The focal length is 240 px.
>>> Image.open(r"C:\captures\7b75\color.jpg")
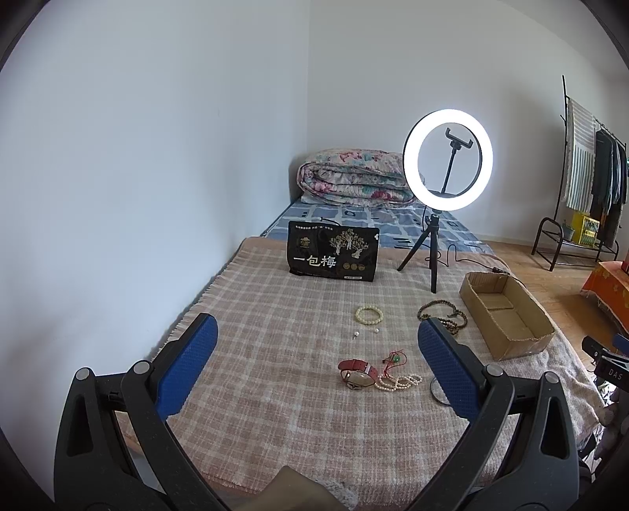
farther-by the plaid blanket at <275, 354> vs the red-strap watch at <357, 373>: 7.9 centimeters
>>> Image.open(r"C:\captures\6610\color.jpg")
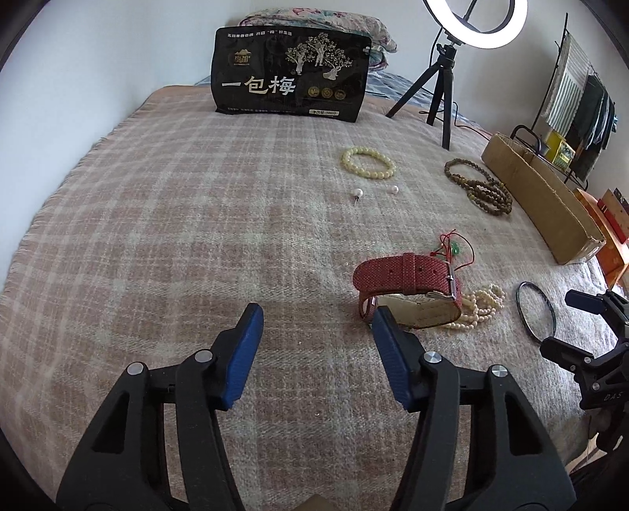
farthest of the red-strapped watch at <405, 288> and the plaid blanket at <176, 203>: the plaid blanket
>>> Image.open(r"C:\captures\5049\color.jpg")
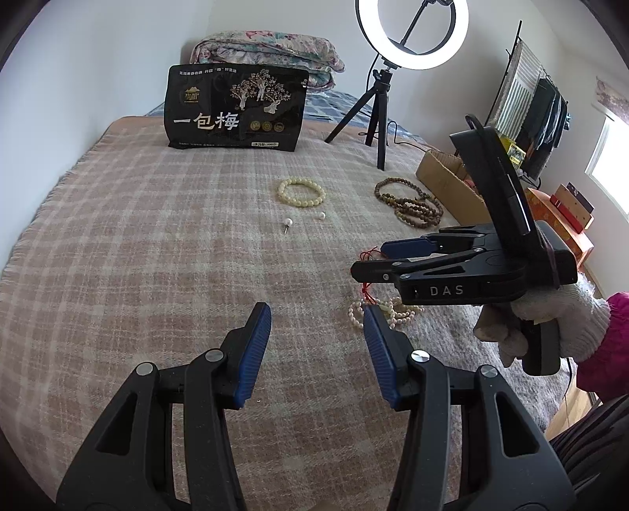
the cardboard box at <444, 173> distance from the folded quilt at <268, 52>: 100.0 centimeters
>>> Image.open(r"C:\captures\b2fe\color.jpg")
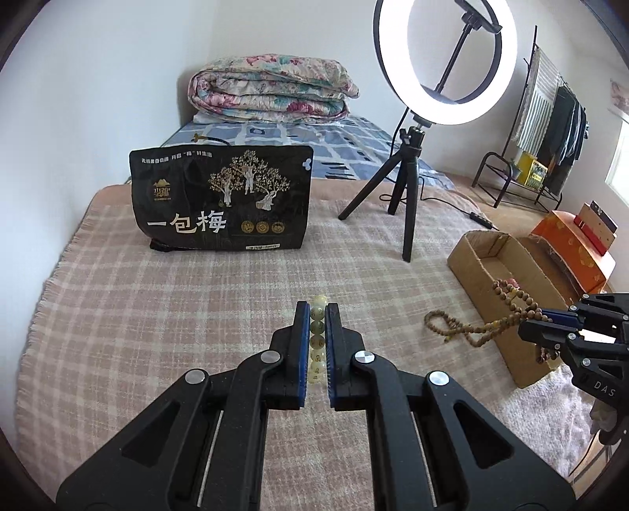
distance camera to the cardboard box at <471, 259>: 30.1 centimeters
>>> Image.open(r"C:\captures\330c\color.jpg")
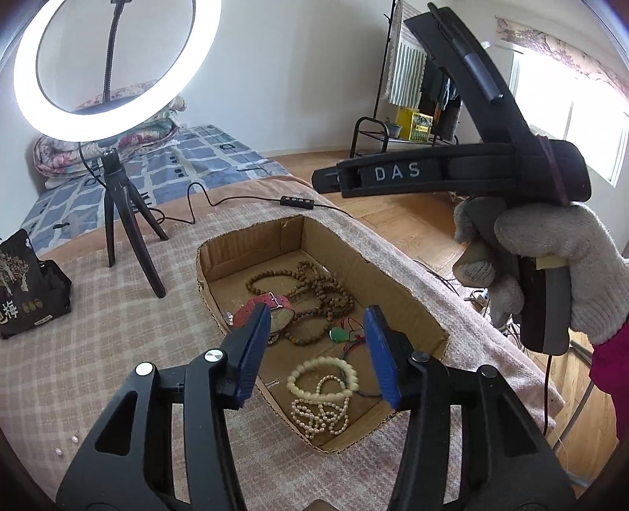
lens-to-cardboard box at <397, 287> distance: 25.3 centimeters
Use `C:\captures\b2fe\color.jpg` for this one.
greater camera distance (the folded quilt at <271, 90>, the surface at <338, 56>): the surface at <338, 56>
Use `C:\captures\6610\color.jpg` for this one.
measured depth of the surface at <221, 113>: 31.3 centimeters
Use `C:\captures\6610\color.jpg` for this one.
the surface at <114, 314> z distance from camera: 10.9 centimeters
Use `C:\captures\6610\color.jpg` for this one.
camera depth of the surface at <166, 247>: 14.7 centimeters
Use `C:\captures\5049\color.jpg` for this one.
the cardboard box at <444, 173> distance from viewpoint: 36.0 centimeters
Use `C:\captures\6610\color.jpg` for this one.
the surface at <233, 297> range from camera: 13.4 centimeters
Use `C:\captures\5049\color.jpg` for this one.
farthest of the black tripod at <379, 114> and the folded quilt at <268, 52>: the folded quilt
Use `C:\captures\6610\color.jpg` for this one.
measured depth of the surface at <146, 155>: 22.0 centimeters
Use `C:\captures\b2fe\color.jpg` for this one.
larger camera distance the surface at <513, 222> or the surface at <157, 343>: the surface at <513, 222>
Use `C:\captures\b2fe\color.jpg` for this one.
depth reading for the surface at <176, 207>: 26.6 centimeters
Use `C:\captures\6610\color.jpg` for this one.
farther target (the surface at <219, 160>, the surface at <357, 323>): the surface at <219, 160>
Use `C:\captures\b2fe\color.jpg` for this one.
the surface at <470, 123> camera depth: 153.7 centimeters
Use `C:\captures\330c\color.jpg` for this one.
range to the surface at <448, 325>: 28.5 centimeters
